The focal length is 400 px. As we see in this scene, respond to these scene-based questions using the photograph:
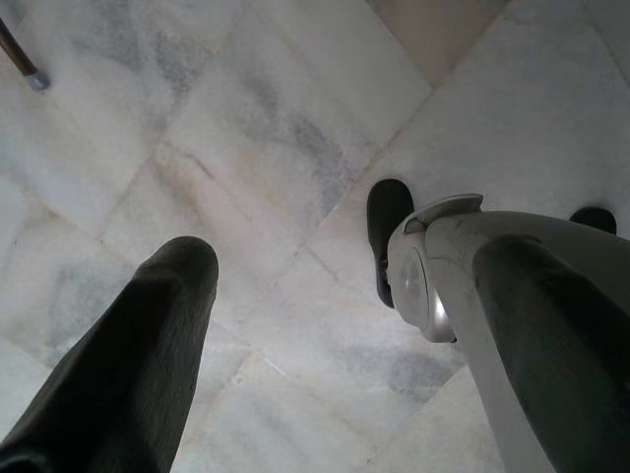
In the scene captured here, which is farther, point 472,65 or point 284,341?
point 284,341

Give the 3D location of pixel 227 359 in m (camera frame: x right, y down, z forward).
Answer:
(-0.145, 0.198, 0.642)

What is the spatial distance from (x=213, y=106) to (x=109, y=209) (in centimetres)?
22.6

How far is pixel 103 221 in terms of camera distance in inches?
24.37

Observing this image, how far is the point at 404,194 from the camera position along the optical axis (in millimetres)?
573

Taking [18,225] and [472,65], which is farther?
[18,225]

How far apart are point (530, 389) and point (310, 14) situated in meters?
0.578

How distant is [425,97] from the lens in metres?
0.556

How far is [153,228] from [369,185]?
13.20 inches

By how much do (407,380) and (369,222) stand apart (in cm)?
25.9

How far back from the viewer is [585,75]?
1.762ft

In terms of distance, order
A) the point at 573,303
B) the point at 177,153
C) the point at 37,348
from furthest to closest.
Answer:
the point at 37,348 → the point at 177,153 → the point at 573,303

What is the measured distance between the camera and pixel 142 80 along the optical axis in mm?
578

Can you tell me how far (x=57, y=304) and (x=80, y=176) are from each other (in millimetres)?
215

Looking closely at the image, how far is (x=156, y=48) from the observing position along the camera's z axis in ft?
1.865

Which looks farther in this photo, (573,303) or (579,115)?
(579,115)

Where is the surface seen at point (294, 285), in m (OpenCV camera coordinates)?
(-0.036, 0.076, 0.614)

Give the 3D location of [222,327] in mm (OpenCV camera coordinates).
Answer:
(-151, 145, 634)

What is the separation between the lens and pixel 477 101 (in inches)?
21.73

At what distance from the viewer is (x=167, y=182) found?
0.602 m

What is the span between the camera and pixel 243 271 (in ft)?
2.023

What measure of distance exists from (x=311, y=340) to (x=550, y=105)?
0.481 metres

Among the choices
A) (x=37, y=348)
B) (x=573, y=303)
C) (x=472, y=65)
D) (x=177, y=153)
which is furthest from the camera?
(x=37, y=348)
